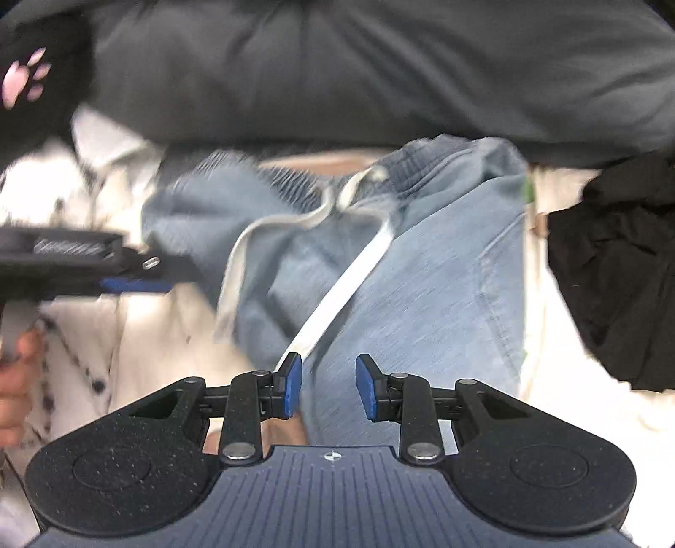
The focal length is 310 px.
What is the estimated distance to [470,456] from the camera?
0.051m

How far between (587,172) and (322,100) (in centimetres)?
32.6

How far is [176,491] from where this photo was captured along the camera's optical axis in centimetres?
4.0

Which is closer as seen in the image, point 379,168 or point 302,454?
point 302,454

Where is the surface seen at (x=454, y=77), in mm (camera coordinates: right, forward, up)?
(109, 219, 186)

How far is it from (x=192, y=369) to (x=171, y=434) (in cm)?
25.5

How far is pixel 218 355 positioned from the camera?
0.937 ft

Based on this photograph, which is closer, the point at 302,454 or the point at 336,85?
the point at 302,454

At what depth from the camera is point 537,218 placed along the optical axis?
30.9 centimetres

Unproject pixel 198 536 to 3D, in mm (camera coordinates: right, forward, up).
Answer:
(-20, 32, -38)

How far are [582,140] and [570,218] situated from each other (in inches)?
3.61

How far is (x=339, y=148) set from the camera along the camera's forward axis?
35.5 centimetres

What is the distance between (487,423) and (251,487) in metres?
0.053

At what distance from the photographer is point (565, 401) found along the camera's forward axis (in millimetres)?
233

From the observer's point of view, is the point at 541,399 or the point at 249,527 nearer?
the point at 249,527

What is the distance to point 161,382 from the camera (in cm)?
27.8

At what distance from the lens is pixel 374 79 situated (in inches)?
9.84
